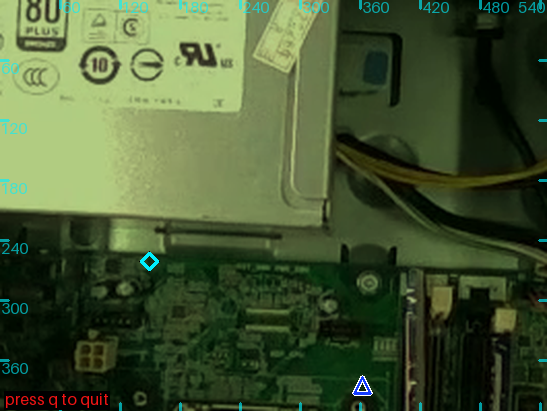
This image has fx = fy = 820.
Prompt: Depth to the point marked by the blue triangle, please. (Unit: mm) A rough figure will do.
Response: 281

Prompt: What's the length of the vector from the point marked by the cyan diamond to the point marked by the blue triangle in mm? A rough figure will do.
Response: 85

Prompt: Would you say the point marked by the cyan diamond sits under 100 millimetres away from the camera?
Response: No

